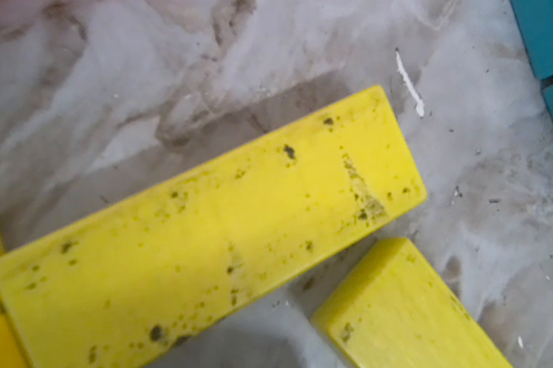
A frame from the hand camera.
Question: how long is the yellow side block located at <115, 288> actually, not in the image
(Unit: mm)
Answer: ~86 millimeters.

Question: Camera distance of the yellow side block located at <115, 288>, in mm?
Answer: ~78 millimeters.

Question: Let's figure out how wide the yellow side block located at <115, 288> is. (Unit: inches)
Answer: ~1.1 inches.

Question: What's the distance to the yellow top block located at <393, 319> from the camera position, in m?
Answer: ~0.094 meters.

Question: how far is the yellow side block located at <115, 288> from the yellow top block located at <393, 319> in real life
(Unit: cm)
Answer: ~6.0 centimeters.

